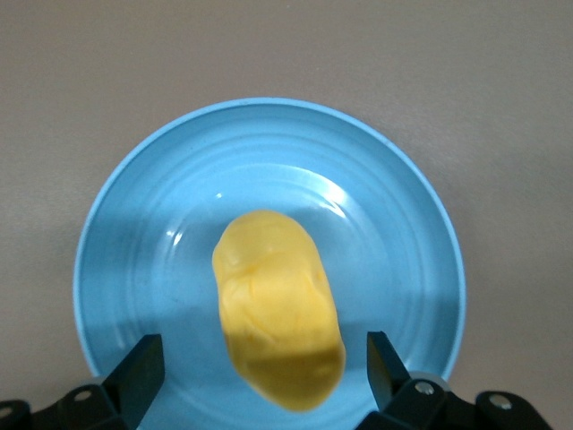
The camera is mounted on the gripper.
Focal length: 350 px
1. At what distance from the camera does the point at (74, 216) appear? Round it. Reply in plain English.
From where the picture was taken, the point at (74, 216) is about 19 cm away.
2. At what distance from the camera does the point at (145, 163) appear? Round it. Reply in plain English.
From where the picture was taken, the point at (145, 163) is about 18 cm away.
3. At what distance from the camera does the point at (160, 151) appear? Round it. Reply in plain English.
From where the picture was taken, the point at (160, 151) is about 18 cm away.
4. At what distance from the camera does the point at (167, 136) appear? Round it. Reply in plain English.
From where the picture was taken, the point at (167, 136) is about 17 cm away.
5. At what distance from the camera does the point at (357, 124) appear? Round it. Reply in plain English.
From where the picture was taken, the point at (357, 124) is about 16 cm away.
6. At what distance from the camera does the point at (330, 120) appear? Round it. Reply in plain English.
From where the picture was taken, the point at (330, 120) is about 17 cm away.
